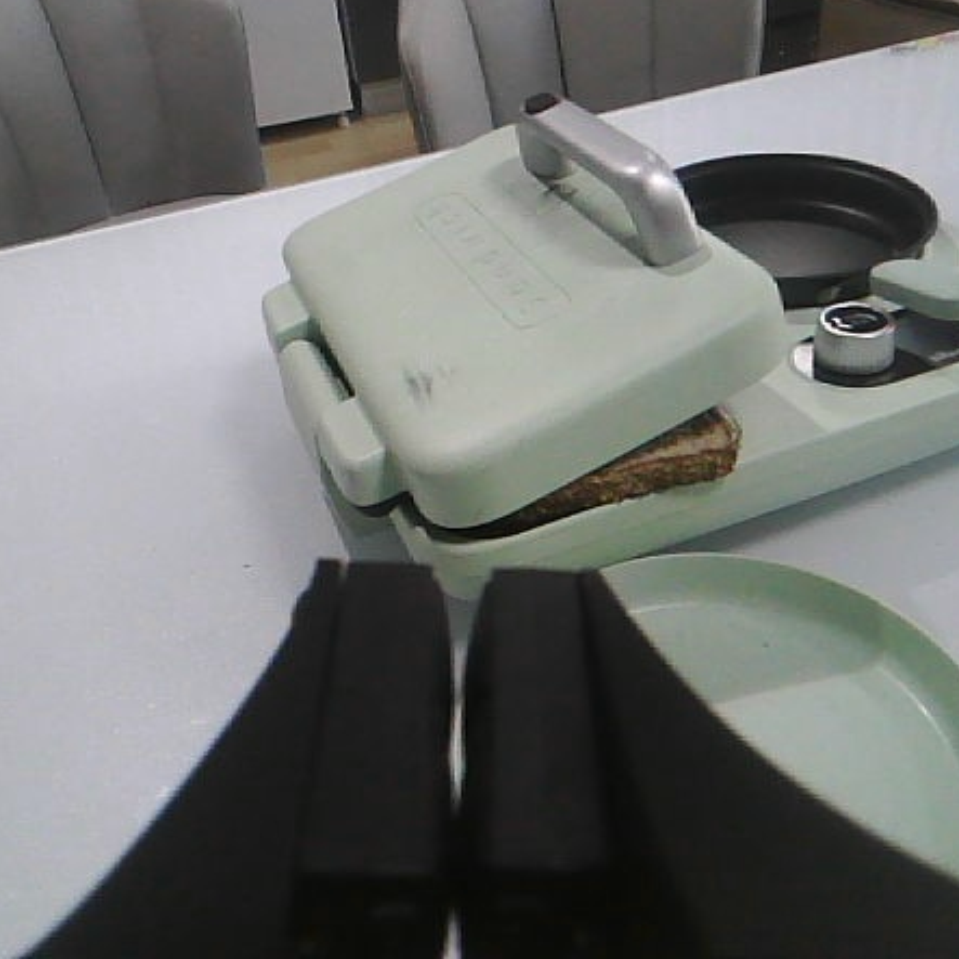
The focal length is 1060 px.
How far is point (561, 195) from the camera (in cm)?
50.6
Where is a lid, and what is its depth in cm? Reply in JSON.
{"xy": [490, 330], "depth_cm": 43.9}
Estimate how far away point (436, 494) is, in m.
0.393
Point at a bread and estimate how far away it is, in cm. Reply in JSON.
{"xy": [695, 451], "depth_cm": 41.3}
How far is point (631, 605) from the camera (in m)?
0.431
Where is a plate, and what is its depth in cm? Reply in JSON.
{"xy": [841, 689], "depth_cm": 39.3}
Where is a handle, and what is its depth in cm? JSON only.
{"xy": [557, 135], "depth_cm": 47.8}
